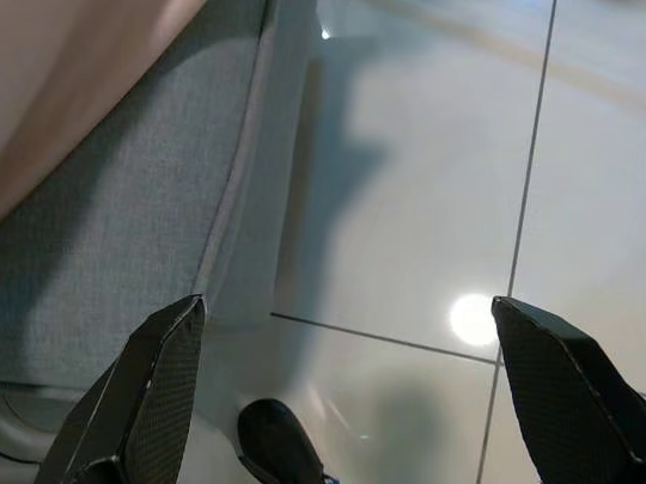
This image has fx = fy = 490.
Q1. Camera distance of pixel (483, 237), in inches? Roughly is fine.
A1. 23 in

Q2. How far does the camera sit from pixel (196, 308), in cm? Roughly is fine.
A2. 11 cm

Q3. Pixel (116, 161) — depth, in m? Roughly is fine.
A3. 0.21 m

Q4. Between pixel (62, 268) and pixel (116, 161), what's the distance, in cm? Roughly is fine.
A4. 5 cm

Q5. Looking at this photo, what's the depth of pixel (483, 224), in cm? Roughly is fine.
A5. 59 cm

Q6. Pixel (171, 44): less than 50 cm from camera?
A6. Yes

